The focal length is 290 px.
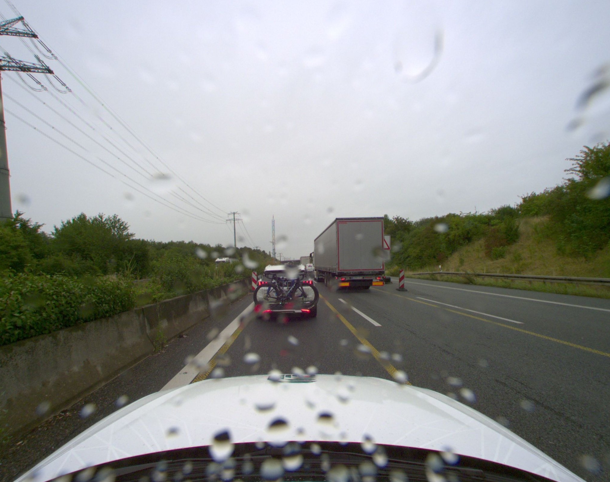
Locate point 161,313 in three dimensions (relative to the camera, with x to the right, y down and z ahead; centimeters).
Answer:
(-294, 146, 567)

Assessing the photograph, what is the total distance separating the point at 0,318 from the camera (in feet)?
8.36

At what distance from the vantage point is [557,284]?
15.5 metres

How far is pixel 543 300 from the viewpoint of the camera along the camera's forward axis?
455 inches

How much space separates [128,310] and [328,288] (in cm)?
1461

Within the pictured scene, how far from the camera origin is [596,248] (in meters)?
19.7

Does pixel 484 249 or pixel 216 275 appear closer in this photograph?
pixel 216 275

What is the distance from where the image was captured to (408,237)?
47223 mm

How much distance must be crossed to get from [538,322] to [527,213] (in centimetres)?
3235

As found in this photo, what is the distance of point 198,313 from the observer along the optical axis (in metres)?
7.81

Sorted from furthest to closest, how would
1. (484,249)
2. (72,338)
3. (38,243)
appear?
1. (38,243)
2. (484,249)
3. (72,338)

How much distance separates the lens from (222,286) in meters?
11.0

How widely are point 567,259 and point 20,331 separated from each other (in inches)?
1049

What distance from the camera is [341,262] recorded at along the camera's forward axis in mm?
15286

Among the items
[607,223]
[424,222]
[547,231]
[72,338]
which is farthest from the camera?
[424,222]

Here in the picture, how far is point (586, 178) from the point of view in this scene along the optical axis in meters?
26.0

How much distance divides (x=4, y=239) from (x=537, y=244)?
145 feet

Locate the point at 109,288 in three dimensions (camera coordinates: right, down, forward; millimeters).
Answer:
(-2932, 705, 4140)

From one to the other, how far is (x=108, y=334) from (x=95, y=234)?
4650cm

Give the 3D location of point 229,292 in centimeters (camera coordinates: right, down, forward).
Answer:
(-327, 218, 1215)

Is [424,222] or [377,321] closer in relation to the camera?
[377,321]

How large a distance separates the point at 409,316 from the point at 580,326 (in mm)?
3624

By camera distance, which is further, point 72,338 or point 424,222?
point 424,222
